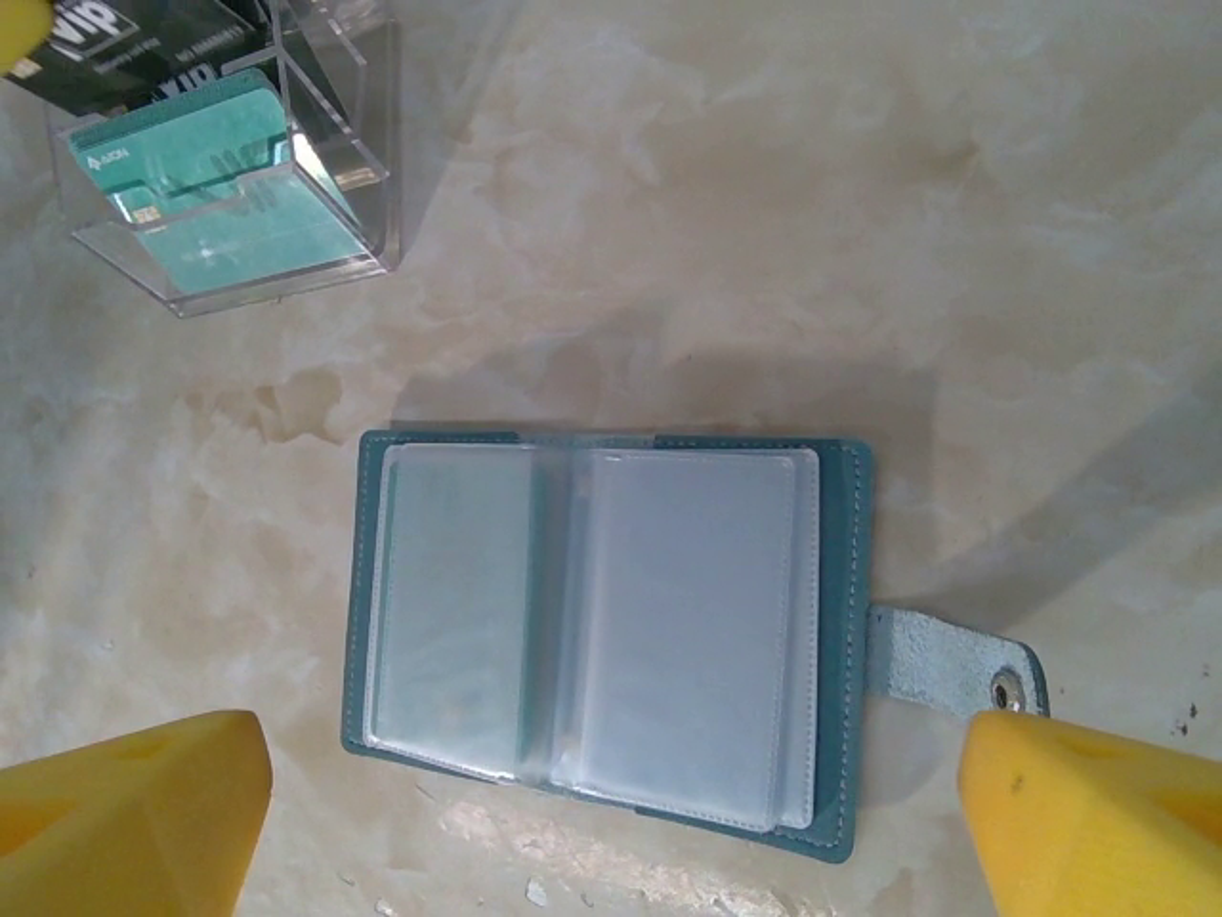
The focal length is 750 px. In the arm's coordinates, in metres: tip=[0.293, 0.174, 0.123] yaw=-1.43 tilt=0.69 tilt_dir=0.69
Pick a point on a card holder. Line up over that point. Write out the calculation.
Card holder: pixel (602, 629)
Going straight down, the gripper lands at: (775, 654)
Gap right in the image ≈ -0.048 m
Gap up in the image ≈ 0.005 m
Image right, in the arm's axes = (cos(yaw), sin(yaw)) = (cos(-1.43), sin(-1.43)) = (0.140, -0.990)
Image up, in the arm's axes = (-sin(yaw), cos(yaw)) = (0.990, 0.140)
Move = gap right × image right + gap up × image up = -0.048 × (0.140, -0.990) + 0.005 × (0.990, 0.140) = (-0.002, 0.048) m
Target = tip + move = (0.293, 0.174) + (-0.002, 0.048) = (0.291, 0.222) m
Distance to move = √((-0.002)² + 0.048²) = 0.048 m
Already lined up (within 0.02 m)? 0.048 ≥ 0.02, so no
